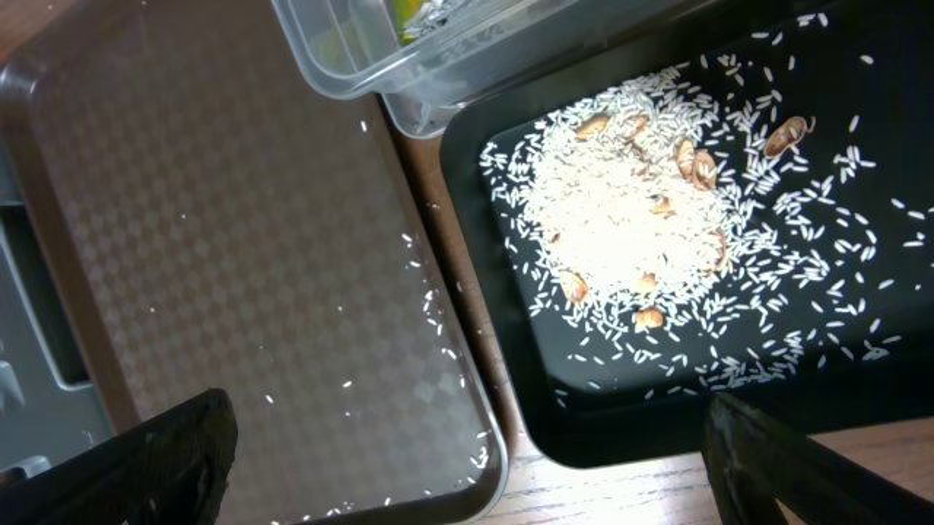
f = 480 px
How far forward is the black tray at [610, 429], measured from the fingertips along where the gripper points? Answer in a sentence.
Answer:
The forward offset of the black tray at [610, 429] from the gripper's fingertips along the gripper's axis is 0.124 m.
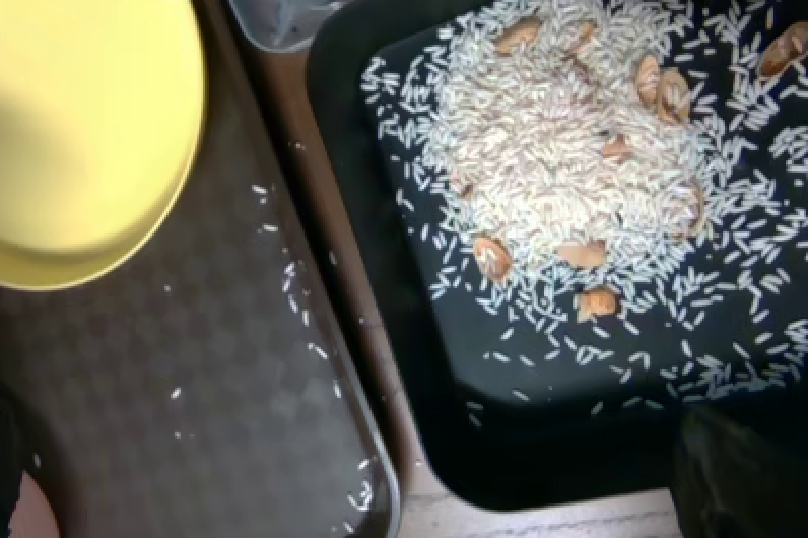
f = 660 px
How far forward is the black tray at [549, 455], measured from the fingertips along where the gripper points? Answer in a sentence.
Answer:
The forward offset of the black tray at [549, 455] from the gripper's fingertips along the gripper's axis is 0.124 m.
